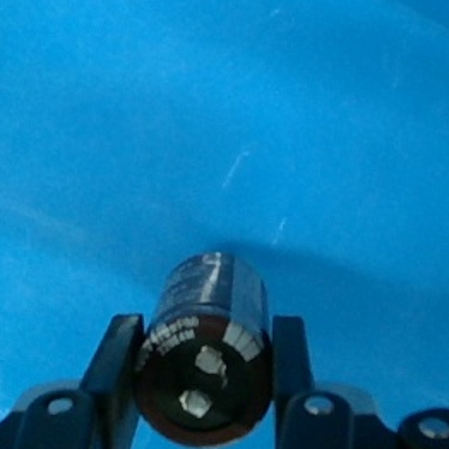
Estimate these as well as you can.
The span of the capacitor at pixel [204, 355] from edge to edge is 2.8 cm.
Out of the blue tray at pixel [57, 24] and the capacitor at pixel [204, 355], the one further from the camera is the blue tray.
